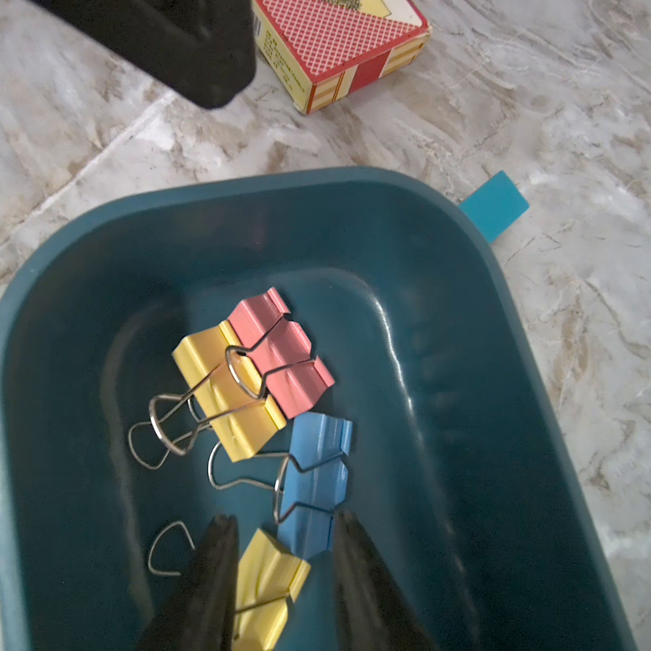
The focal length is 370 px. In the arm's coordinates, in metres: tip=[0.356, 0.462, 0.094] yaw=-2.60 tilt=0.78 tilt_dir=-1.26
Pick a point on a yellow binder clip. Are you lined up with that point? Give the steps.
Yellow binder clip: at (268, 575)
Spot straight below the gripper: (253, 494)
Error right in the image ≈ 0.005 m
Error up in the image ≈ -0.025 m
Image right, in the arm's axes = (cos(yaw), sin(yaw)) = (cos(-2.60), sin(-2.60)) = (-0.857, -0.516)
Image up, in the arm's axes = (-sin(yaw), cos(yaw)) = (0.516, -0.857)
Move = error right × image right + error up × image up = 0.005 × (-0.857, -0.516) + (-0.025) × (0.516, -0.857) = (-0.017, 0.019) m
New position = tip + move = (0.356, 0.462) + (-0.017, 0.019) = (0.339, 0.481) m
Distance to move = √((-0.017)² + 0.019²) = 0.025 m
Lined up (within 0.02 m)? 0.025 ≥ 0.02, so no
